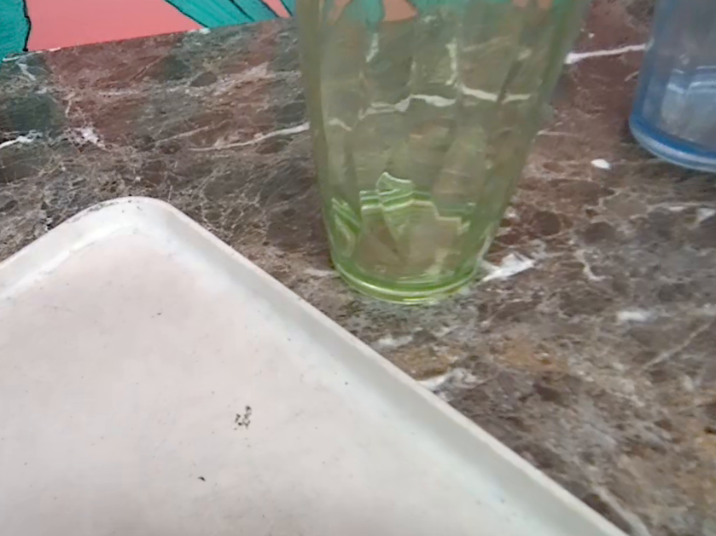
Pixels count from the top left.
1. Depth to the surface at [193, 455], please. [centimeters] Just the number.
18.5
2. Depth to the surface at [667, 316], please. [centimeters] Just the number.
23.3
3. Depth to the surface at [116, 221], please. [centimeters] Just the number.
25.9
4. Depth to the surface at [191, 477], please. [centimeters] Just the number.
18.0
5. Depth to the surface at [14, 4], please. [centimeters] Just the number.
38.9
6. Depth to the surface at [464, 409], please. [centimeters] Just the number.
20.5
